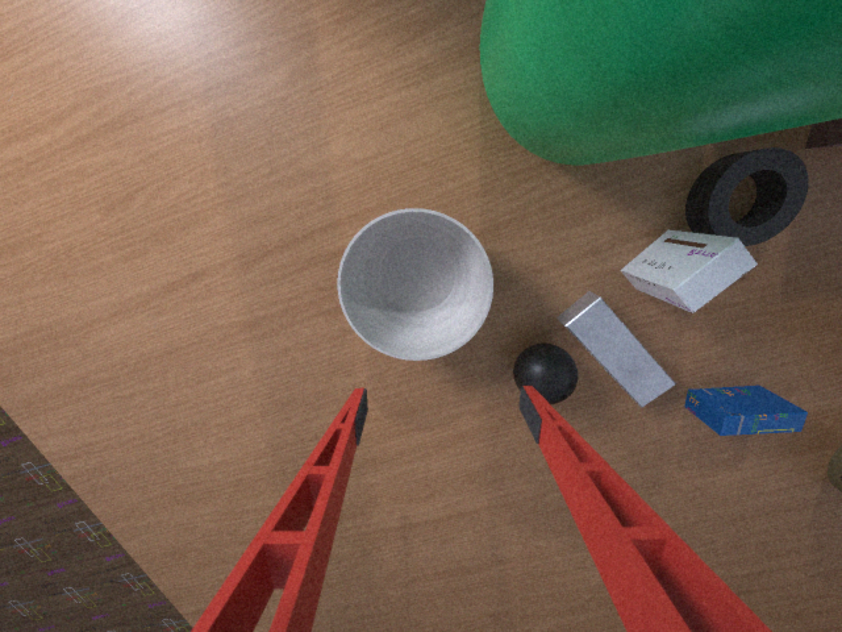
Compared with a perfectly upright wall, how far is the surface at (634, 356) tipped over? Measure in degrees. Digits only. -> 90
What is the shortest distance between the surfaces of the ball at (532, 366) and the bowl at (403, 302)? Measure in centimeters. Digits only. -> 4.9
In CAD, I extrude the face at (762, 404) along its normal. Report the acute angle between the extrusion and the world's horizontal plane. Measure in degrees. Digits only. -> 0
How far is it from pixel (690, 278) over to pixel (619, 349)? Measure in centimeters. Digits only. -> 6.9
